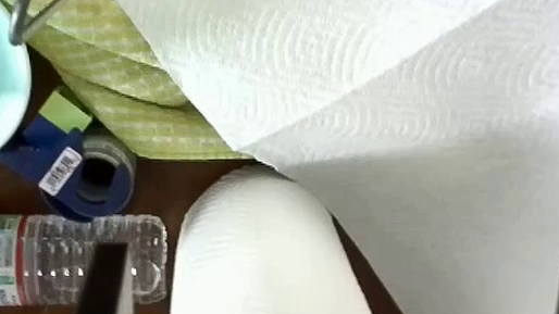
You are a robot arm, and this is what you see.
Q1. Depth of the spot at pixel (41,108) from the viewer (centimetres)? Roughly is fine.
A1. 51

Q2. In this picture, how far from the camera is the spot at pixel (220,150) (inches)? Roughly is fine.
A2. 22

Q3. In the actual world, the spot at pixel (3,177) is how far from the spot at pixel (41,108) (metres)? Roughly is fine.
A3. 0.08

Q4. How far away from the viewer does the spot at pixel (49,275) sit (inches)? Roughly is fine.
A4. 22

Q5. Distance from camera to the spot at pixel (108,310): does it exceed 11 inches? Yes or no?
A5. no

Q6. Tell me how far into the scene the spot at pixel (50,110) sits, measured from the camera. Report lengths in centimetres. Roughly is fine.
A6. 52

